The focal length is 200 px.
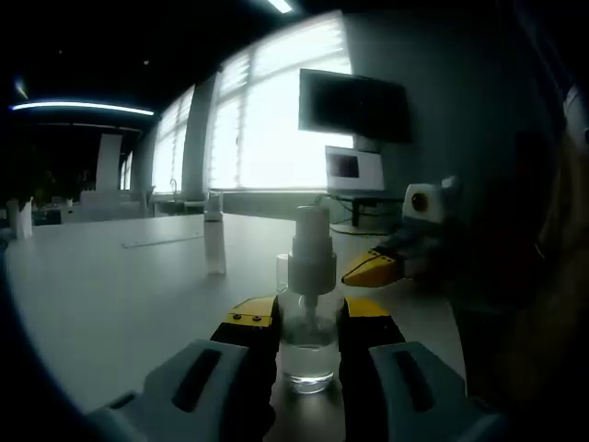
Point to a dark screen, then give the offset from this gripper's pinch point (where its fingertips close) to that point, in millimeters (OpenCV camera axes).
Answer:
(354,107), offset (282, -592, 737)

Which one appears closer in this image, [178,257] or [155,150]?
[178,257]

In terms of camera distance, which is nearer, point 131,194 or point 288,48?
point 131,194

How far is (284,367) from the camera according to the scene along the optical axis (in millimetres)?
89

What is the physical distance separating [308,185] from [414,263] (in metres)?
1.316

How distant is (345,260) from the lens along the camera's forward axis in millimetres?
360

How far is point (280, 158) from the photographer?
1.592m

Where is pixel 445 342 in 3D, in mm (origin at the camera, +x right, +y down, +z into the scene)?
(119, 104, 100)

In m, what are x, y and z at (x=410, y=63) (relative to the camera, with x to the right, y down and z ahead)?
(0.722, -0.980, 0.831)

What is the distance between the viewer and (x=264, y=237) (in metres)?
0.560

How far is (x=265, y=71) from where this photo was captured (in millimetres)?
1645

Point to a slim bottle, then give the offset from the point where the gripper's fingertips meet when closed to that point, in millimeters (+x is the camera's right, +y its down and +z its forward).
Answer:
(214,241), offset (-117, -12, 134)

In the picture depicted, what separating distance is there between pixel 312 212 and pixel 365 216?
1.096m

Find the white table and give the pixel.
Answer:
[110,286]

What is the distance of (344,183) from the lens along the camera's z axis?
939 mm

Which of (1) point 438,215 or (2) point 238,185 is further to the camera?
(2) point 238,185

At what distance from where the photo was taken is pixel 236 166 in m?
1.874

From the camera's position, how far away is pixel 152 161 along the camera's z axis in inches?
130.94

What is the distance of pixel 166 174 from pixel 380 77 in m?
3.523

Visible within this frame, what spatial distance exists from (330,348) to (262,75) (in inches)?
87.94
